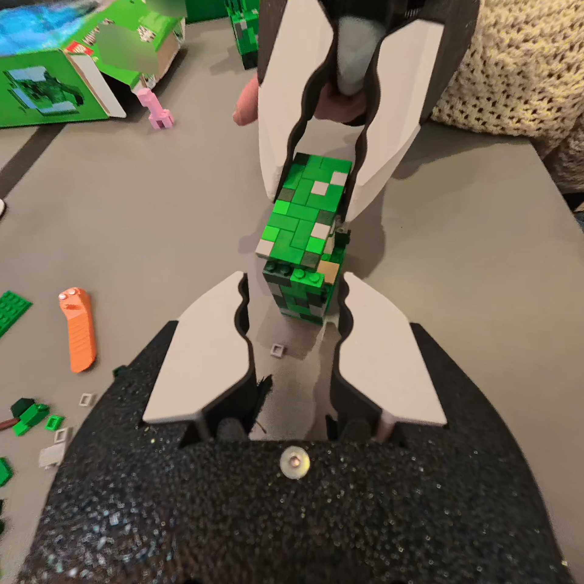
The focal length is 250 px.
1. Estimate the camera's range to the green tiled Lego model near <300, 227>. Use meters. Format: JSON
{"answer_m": 0.124}
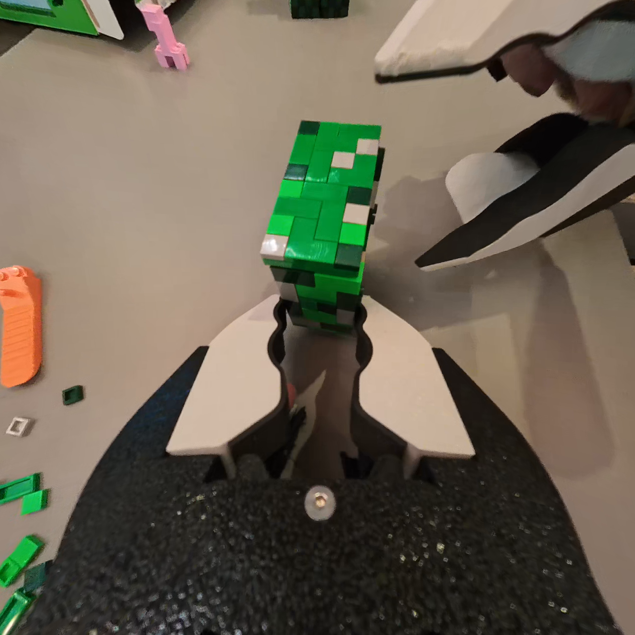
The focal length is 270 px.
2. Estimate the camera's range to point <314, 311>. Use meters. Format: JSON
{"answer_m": 0.122}
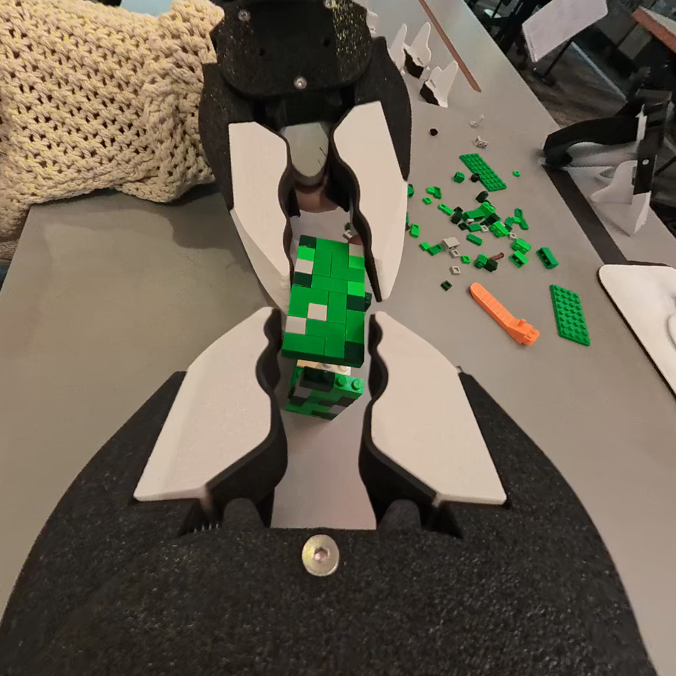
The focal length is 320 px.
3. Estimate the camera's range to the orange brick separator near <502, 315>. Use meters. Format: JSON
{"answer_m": 0.296}
